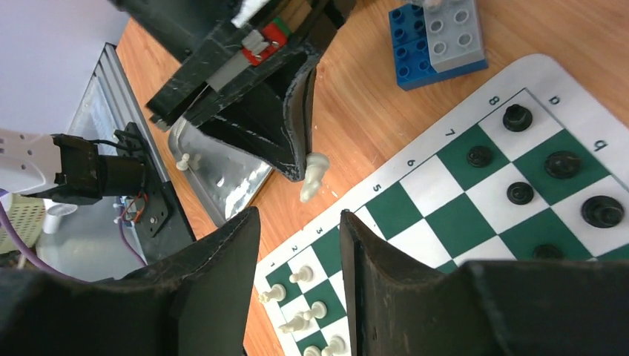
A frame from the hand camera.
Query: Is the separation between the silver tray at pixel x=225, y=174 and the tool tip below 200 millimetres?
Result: no
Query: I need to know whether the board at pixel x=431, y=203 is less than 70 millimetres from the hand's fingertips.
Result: no
